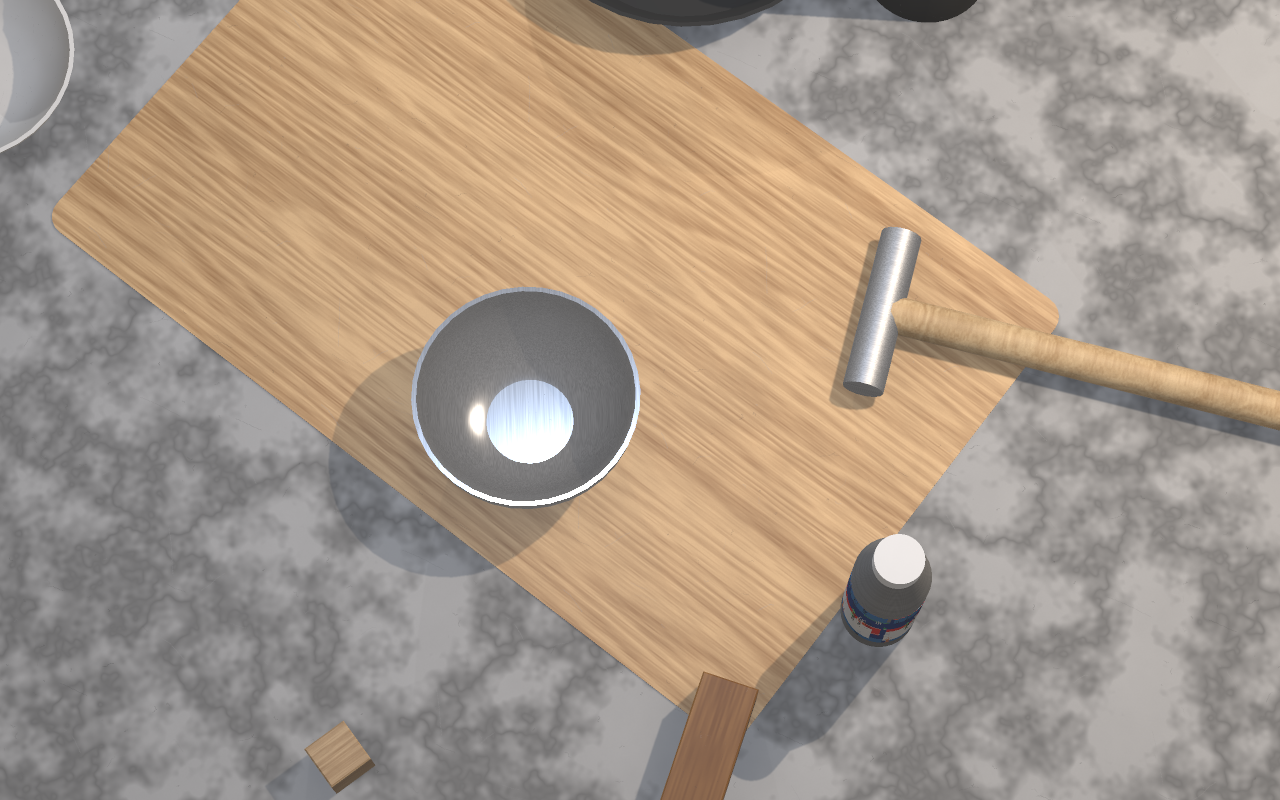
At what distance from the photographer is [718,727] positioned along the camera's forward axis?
154.4cm

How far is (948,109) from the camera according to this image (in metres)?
1.705

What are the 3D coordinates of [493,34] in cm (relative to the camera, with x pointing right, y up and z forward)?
(-10.0, 25.0, 172.1)

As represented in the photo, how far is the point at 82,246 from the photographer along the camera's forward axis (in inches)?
66.02

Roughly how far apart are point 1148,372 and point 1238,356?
73 millimetres

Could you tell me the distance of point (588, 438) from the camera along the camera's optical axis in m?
1.630

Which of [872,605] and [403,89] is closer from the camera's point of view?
[872,605]

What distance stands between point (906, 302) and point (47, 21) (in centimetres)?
60.8

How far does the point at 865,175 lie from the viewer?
5.546ft

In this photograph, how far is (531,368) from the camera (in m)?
1.646

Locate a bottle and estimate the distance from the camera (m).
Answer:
[886,590], 1.483 m

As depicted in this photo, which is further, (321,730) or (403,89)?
(403,89)

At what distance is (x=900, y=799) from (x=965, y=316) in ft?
1.032

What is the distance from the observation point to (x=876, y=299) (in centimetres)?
163.9

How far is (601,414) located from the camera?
162.9cm

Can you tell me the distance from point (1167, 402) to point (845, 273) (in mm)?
226

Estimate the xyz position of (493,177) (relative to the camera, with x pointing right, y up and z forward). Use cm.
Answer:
(-9.8, 14.9, 169.1)

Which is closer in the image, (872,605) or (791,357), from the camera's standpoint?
(872,605)

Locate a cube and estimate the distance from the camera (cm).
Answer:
[339, 757], 155.0 cm
